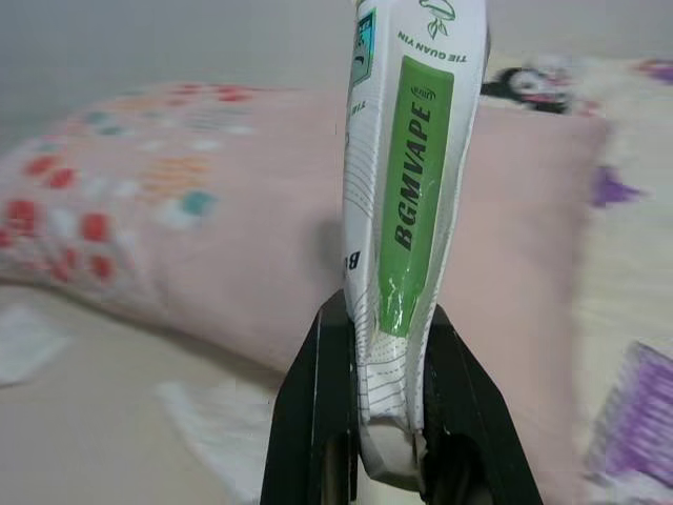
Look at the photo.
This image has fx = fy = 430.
the point at [346, 379] camera depth = 69 mm.
the point at [253, 370] distance from lens = 352 mm.
camera-to-point at [271, 359] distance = 279 mm.
